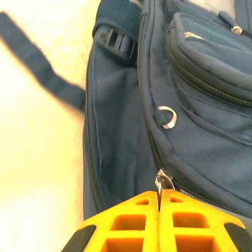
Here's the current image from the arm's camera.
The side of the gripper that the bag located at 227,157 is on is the right.
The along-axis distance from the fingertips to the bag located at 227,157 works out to 8 mm.
